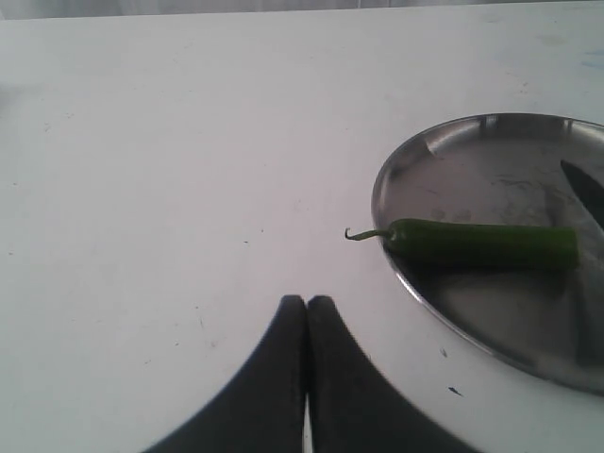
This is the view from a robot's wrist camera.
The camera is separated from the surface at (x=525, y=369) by 235 mm.
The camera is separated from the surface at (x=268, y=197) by 350 mm.
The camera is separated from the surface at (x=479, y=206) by 336 mm.
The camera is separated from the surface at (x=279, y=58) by 556 mm.
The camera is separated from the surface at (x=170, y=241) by 314 mm.
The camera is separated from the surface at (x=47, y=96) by 481 mm.
